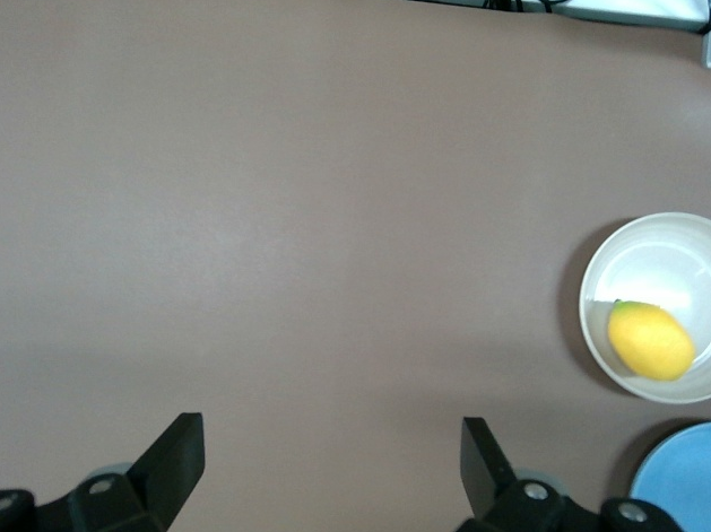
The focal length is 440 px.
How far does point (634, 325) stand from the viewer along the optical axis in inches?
16.82

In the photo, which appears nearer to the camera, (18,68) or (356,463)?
(356,463)

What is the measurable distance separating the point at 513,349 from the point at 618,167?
23.6 cm

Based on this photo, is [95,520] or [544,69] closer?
[95,520]

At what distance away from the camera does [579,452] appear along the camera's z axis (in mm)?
462

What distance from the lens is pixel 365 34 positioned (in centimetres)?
49.6

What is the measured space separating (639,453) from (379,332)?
0.310 metres

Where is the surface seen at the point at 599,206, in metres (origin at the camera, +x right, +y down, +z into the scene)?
(0.271, -0.066, 0.481)

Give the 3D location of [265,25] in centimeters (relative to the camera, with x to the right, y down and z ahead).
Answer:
(-10.2, -27.2, 49.7)

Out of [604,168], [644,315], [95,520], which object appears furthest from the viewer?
[604,168]

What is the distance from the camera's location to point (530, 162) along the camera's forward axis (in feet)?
1.591

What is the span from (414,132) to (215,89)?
0.746 feet

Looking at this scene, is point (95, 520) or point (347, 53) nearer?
point (95, 520)

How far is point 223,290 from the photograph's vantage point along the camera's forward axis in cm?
47.7

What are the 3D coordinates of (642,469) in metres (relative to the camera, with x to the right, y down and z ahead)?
(0.298, 0.211, 0.443)

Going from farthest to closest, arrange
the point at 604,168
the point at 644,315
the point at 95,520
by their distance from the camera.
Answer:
the point at 604,168, the point at 644,315, the point at 95,520

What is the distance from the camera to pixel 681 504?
0.451 m

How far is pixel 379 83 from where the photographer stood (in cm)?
49.2

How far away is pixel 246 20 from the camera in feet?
1.633

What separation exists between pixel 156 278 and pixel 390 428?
30.1cm

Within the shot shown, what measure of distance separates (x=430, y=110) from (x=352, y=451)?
1.257 feet

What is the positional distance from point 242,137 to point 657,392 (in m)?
0.523

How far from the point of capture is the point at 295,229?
1.579ft
